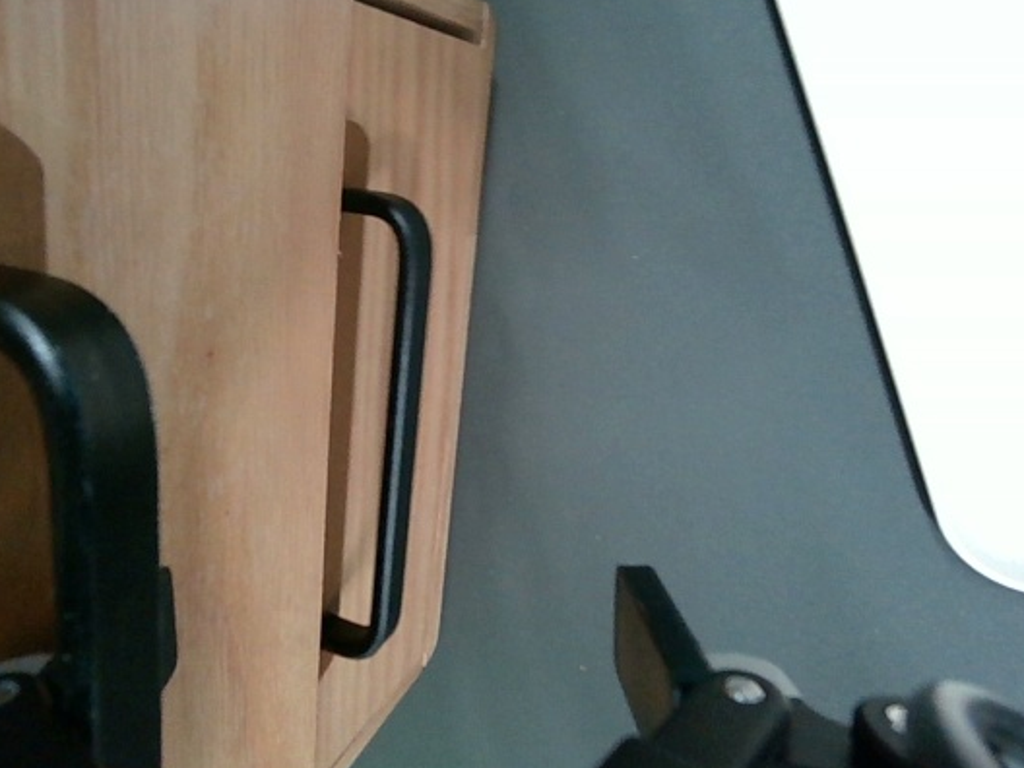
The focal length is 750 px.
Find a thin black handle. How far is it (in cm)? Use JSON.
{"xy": [64, 342], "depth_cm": 10.3}
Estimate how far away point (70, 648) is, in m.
0.10
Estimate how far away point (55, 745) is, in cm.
8.4
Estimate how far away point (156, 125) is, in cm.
15.3
